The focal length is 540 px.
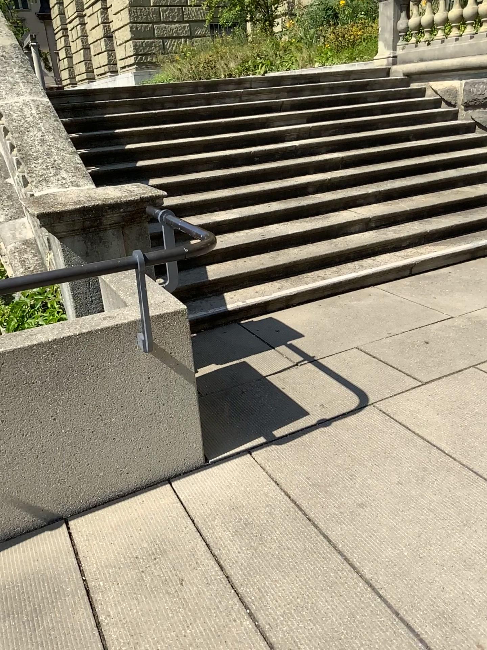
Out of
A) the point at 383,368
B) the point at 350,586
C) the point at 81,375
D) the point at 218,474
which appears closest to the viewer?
the point at 350,586

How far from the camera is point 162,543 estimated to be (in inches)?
80.4

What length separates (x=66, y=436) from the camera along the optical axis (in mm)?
2119

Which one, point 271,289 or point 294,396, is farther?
point 271,289

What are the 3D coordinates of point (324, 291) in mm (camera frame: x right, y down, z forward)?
(693, -218, 4543)

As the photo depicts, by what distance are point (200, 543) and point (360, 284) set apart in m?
3.11

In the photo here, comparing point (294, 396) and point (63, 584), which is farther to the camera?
point (294, 396)

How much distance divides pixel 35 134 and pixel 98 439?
2222 mm

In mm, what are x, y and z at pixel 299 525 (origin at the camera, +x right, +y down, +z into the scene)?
(219, 800, 2078)

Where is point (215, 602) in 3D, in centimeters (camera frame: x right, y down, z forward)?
(-9, 94, 178)

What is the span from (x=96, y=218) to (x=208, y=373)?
1173 mm

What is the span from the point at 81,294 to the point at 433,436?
6.42ft

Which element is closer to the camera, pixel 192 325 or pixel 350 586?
pixel 350 586

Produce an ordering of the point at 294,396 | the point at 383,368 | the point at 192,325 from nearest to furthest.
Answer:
the point at 294,396 < the point at 383,368 < the point at 192,325

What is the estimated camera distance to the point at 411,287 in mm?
4531

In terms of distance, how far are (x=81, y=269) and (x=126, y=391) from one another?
60 centimetres

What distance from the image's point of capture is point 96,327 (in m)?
2.06

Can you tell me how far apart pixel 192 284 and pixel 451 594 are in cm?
308

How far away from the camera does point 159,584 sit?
1867 millimetres

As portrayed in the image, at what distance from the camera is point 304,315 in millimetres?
4113

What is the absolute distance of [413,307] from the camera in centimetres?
409

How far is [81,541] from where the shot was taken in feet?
6.81

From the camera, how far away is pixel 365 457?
8.02 feet
